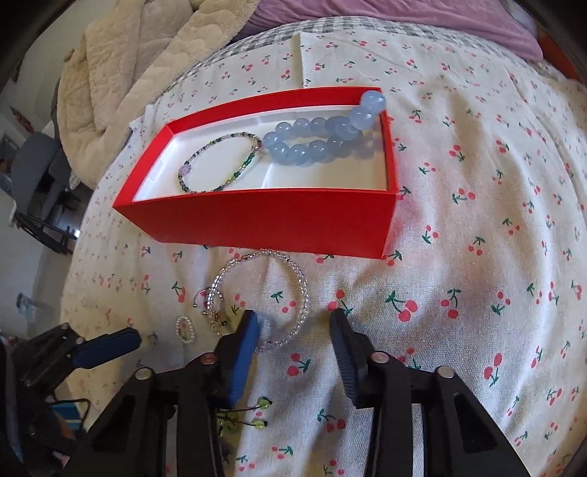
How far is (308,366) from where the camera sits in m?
0.109

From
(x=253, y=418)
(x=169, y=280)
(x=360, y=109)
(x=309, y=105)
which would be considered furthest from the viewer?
(x=169, y=280)

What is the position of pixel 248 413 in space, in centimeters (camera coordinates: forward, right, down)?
(10.7, -2.7, 9.0)

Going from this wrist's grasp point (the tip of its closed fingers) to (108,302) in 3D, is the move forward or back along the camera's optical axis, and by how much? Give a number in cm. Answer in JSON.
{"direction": "forward", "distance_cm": 4.6}

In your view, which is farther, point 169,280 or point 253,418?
point 169,280

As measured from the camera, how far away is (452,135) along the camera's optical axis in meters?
0.129

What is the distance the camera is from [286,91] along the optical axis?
121 millimetres

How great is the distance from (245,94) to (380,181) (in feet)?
0.780

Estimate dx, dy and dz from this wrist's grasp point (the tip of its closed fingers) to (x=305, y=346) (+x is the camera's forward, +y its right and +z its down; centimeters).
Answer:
(-1.6, 0.4, 1.0)

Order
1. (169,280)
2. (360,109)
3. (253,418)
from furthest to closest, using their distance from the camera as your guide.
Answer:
(169,280), (253,418), (360,109)

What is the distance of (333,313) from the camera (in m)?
0.108

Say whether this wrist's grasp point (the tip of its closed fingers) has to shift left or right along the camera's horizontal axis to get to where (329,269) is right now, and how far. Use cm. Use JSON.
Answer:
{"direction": "right", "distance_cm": 1.8}

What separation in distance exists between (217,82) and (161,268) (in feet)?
0.915

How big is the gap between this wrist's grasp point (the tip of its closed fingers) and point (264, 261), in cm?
4.0

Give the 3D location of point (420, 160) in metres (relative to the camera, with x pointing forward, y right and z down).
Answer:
(0.135, 0.091, -0.071)

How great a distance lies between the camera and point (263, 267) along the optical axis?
0.444 feet

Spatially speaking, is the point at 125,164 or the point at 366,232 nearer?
the point at 366,232

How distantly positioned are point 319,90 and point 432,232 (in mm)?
113

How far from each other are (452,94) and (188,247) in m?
0.275

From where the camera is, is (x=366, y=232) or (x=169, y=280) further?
(x=169, y=280)

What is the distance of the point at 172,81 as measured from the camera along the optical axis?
311 mm

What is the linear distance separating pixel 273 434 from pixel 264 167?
155 mm

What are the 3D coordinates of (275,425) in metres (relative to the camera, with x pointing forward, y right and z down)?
(0.102, -0.011, 0.094)

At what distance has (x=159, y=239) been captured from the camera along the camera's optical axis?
16.5 cm

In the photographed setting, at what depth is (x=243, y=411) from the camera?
4.26 inches

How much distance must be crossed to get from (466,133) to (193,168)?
216mm

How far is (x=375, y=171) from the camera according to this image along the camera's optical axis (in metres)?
0.099
